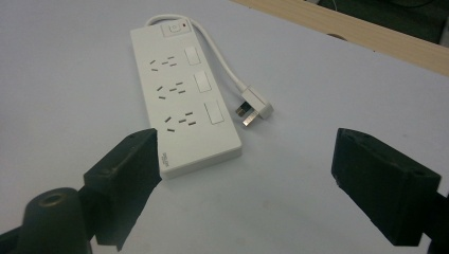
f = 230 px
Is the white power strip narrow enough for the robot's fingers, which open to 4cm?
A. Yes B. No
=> B. No
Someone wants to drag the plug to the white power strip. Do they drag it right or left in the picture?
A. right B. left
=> B. left
